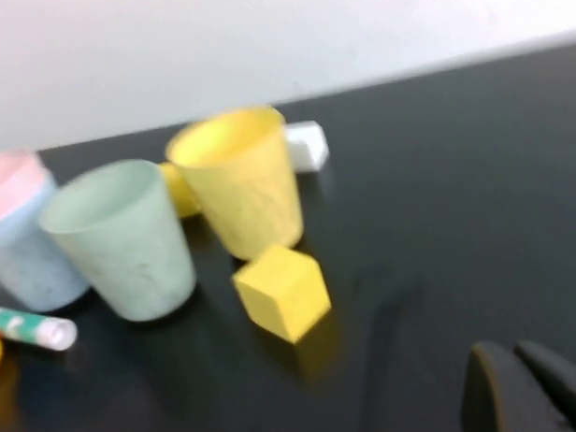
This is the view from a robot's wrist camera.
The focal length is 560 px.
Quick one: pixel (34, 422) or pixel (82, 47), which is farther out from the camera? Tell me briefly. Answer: Pixel (82, 47).
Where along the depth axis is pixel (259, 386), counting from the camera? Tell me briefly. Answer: Approximately 0.287 meters.
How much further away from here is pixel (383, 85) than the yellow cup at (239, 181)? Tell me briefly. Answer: 0.218 meters farther.
